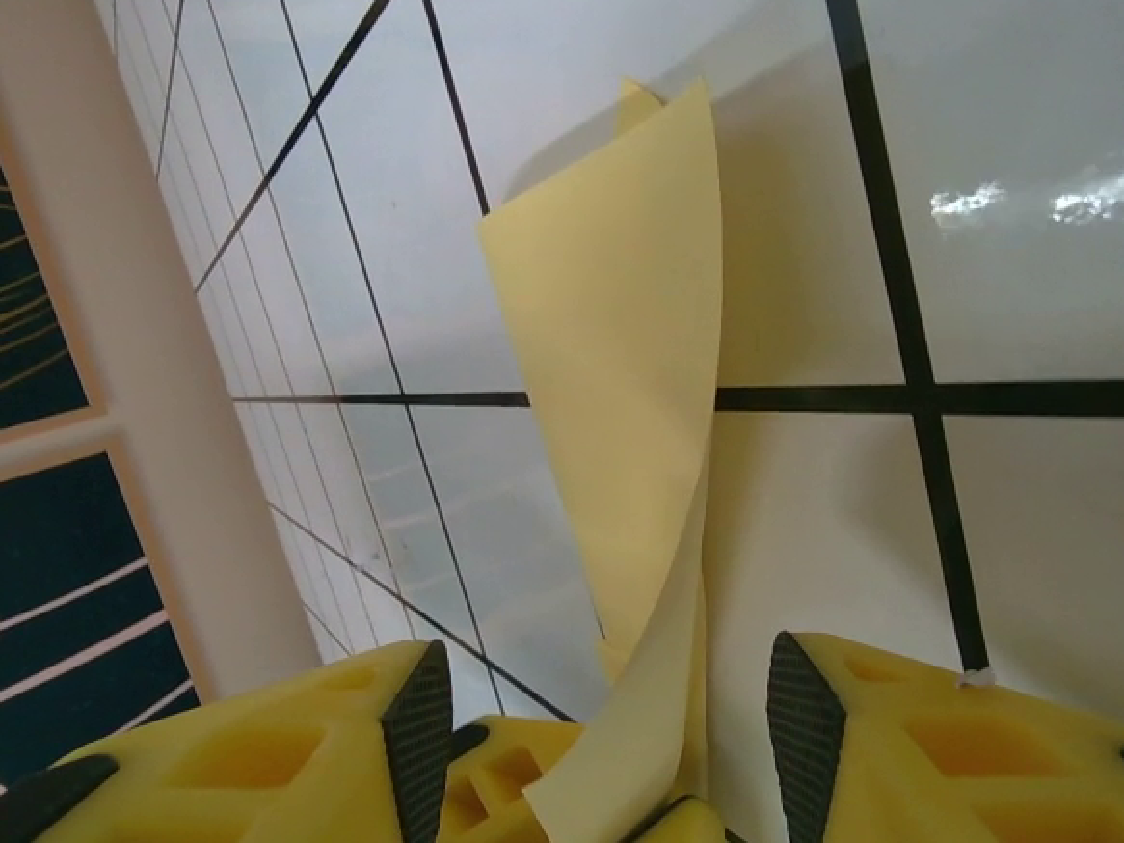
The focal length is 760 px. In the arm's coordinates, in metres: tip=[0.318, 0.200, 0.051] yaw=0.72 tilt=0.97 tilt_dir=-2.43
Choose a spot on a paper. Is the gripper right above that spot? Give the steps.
Paper: at (604, 257)
Where the gripper would land: (829, 556)
Offset right in the image ~ -0.053 m
Offset up in the image ~ 0.034 m
Image right, in the arm's axes = (cos(yaw), sin(yaw)) = (cos(0.72), sin(0.72)) = (0.752, 0.659)
Image up, in the arm's axes = (-sin(yaw), cos(yaw)) = (-0.659, 0.752)
Move = offset right * image right + offset up * image up = -0.053 * (0.752, 0.659) + 0.034 * (-0.659, 0.752) = (-0.062, -0.009) m
Target = tip + move = (0.318, 0.200) + (-0.062, -0.009) = (0.256, 0.191) m
Distance to move = sqrt((-0.062)**2 + (-0.009)**2) = 0.063 m
Lined up (within 0.02 m)? 0.063 >= 0.02, so no
